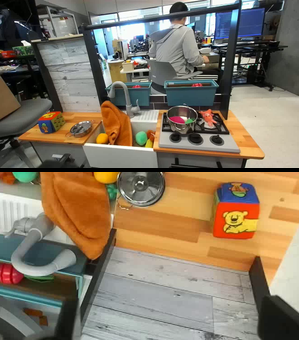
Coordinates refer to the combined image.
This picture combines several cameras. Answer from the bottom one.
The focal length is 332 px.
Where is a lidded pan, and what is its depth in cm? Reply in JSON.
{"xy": [141, 182], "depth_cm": 70.0}
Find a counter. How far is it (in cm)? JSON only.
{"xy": [178, 189], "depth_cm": 72.5}
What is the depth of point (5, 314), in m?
1.052
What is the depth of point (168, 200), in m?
0.744
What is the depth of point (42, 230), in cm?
84.6
